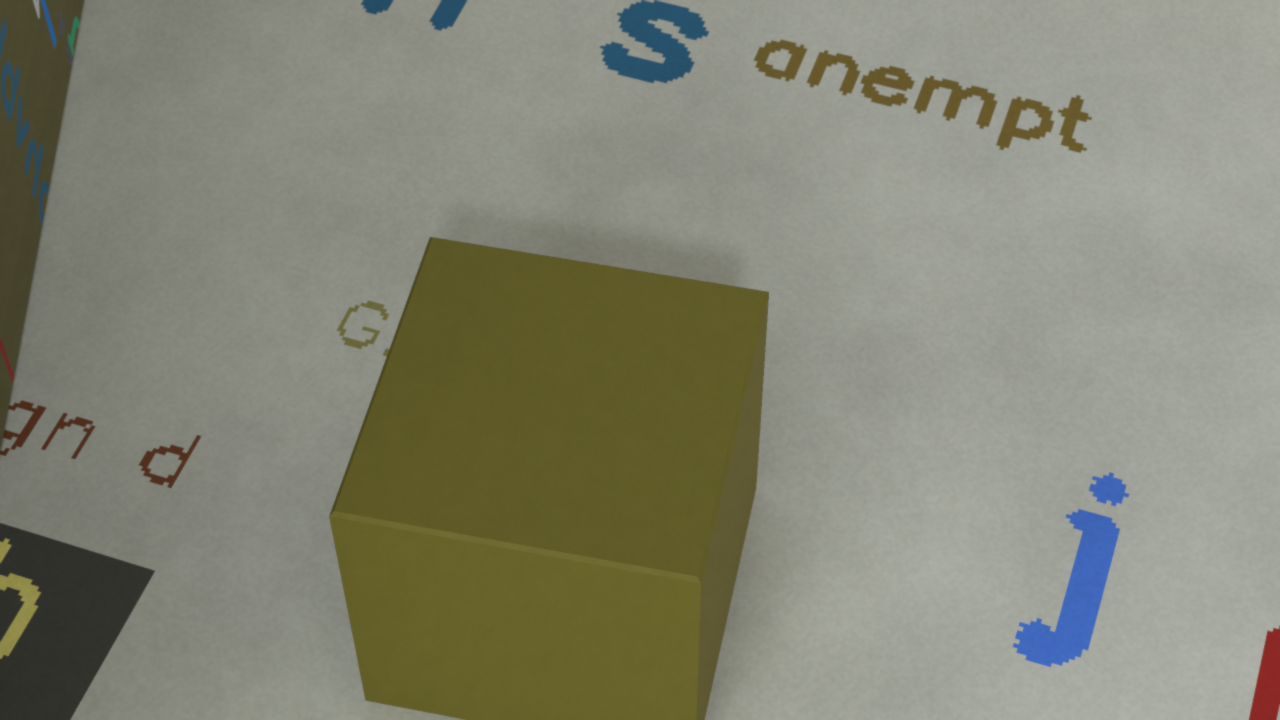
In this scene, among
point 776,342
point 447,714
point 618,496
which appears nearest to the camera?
point 618,496

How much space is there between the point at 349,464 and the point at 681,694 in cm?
5.0

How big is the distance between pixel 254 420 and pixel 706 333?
80mm

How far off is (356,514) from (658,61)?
132 mm

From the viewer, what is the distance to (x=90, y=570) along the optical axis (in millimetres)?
310

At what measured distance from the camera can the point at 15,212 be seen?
33.2cm

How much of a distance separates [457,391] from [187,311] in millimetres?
80

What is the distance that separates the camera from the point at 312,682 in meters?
0.299

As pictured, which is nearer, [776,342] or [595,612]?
[595,612]

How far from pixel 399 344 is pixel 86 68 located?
4.68 inches

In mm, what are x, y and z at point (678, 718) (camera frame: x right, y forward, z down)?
(5, 282, 45)

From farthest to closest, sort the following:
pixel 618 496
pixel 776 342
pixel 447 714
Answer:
pixel 776 342, pixel 447 714, pixel 618 496

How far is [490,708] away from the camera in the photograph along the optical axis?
29.1cm

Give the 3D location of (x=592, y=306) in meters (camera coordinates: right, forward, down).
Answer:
(-0.006, 0.281, -0.007)

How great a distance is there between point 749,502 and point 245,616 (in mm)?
70

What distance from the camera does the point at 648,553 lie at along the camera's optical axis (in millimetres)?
259

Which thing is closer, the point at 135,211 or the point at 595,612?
the point at 595,612

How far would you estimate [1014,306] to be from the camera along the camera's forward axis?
33.8 centimetres

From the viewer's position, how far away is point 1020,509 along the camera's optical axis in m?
0.315

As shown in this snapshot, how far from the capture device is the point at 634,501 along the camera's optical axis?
10.37 inches

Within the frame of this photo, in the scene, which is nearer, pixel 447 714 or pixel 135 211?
pixel 447 714

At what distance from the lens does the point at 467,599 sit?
271mm

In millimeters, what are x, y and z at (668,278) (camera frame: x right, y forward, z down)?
(4, 284, -10)
